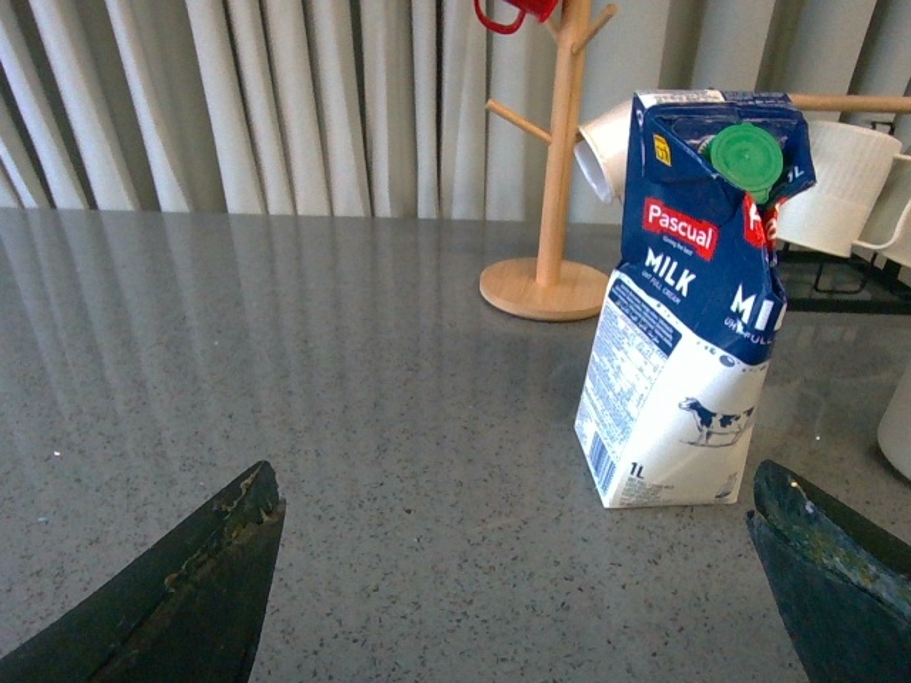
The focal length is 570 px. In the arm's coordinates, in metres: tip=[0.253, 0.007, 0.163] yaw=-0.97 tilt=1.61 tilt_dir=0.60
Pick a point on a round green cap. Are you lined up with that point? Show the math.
Round green cap: at (745, 152)
Going straight down, the gripper lands: below the image
Error right in the image: about 0.108 m
Error up in the image: about 0.160 m
Image right, in the arm's axes = (cos(yaw), sin(yaw)) = (cos(-0.97), sin(-0.97)) = (0.565, -0.825)
Image up, in the arm's axes = (-sin(yaw), cos(yaw)) = (0.825, 0.565)
Move = error right * image right + error up * image up = 0.108 * (0.565, -0.825) + 0.160 * (0.825, 0.565) = (0.193, 0.001) m
Target = tip + move = (0.253, 0.007) + (0.193, 0.001) = (0.446, 0.008) m
Length of the move = sqrt(0.193^2 + 0.001^2) = 0.193 m
Lined up (within 0.02 m)? 0.193 >= 0.02, so no
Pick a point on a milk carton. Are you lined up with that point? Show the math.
Milk carton: at (693, 302)
Going straight down, the gripper lands: below the image
Error right in the image: about 0.099 m
Error up in the image: about 0.153 m
Image right, in the arm's axes = (cos(yaw), sin(yaw)) = (cos(-0.97), sin(-0.97)) = (0.565, -0.825)
Image up, in the arm's axes = (-sin(yaw), cos(yaw)) = (0.825, 0.565)
Move = error right * image right + error up * image up = 0.099 * (0.565, -0.825) + 0.153 * (0.825, 0.565) = (0.182, 0.005) m
Target = tip + move = (0.253, 0.007) + (0.182, 0.005) = (0.435, 0.012) m
Length of the move = sqrt(0.182^2 + 0.005^2) = 0.182 m
Lined up (within 0.02 m)? 0.182 >= 0.02, so no
